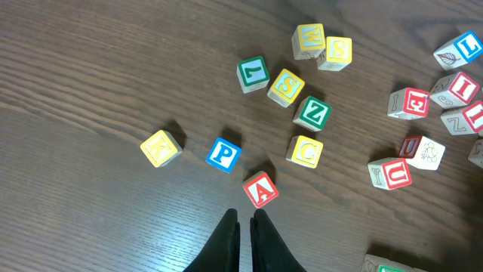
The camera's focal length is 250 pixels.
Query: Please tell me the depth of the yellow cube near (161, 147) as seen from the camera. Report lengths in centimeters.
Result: It's 26.5 cm away.
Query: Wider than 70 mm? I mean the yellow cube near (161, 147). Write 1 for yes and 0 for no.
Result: 0
